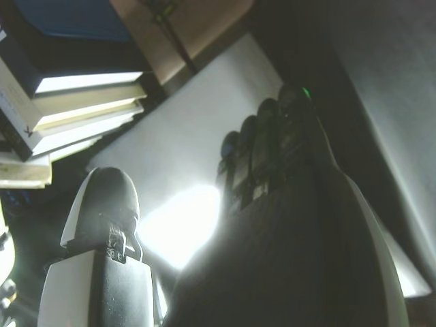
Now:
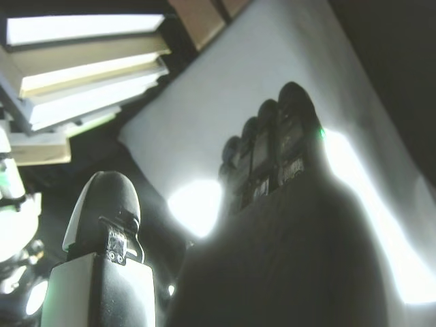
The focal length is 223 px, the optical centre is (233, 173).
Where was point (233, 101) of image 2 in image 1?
[198, 133]
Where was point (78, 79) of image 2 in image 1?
[76, 117]
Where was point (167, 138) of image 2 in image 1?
[138, 166]
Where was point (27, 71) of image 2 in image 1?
[44, 111]
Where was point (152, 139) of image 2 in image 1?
[124, 167]
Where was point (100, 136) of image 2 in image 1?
[70, 166]
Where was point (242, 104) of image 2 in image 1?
[205, 135]
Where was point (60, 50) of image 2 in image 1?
[67, 96]
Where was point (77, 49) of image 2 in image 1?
[79, 95]
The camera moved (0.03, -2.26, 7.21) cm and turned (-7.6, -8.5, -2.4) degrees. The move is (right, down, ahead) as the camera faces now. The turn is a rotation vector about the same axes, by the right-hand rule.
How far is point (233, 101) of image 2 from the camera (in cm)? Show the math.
Same point in image 1: (198, 133)
Lens distortion: small
Corrected for the turn = (198, 133) rotated by (7.6, 8.5, 2.4) degrees = (233, 101)
Shift in x = 233 - 233 = 0 px, too small to triangulate
Depth by eye: about 37.0 cm
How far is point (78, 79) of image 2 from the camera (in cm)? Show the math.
Same point in image 1: (76, 117)
Lens distortion: small
Corrected for the turn = (76, 117) rotated by (7.6, 8.5, 2.4) degrees = (119, 85)
Shift in x = 119 - 78 = 41 px
Pixels from centre = 119 - 233 = -114 px
Depth = (focal length * move right - pixels from centre * move ahead) / shift = (223 * 0.03 - (-114) * 7.21) / 41 = (6.69 - (-821.94)) / 41 = 828.63 / 41 = 20.2 cm
